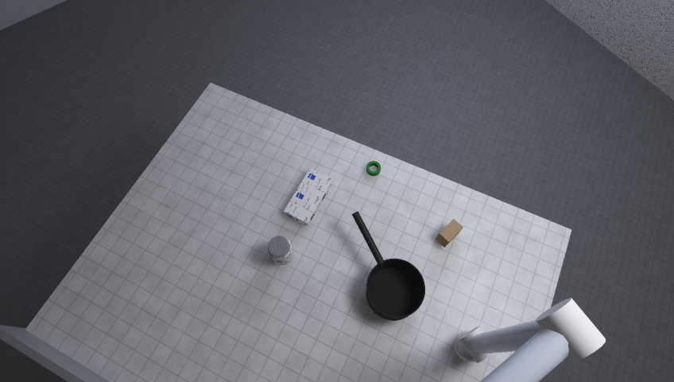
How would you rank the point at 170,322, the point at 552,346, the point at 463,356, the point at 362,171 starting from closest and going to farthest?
the point at 552,346, the point at 463,356, the point at 170,322, the point at 362,171

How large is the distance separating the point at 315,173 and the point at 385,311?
0.507 m

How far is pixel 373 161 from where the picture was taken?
4.662ft

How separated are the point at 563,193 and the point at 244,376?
2.004m

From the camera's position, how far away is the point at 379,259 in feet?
3.941

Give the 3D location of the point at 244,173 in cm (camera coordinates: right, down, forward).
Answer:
(-32.9, -6.4, 143.5)

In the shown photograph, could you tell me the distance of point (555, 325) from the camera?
2.007 ft

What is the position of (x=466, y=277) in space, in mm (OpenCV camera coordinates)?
(406, 271, 1269)

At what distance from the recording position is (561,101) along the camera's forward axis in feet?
8.410

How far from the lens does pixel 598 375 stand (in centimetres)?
193.0

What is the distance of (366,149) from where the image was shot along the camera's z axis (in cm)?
146.3

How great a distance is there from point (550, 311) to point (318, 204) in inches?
32.53

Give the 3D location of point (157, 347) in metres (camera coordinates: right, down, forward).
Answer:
(-0.535, 0.466, 1.207)

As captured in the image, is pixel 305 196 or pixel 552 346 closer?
pixel 552 346

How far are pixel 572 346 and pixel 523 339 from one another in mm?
152

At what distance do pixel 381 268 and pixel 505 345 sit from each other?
48.4 centimetres

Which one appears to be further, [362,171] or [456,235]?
[362,171]

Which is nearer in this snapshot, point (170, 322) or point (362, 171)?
point (170, 322)

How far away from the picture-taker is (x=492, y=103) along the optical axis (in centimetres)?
257.1

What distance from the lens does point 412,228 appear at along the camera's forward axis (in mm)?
1337

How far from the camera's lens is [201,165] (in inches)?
57.13

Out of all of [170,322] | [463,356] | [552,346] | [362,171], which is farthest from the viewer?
[362,171]

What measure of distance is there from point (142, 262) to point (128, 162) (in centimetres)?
137.1
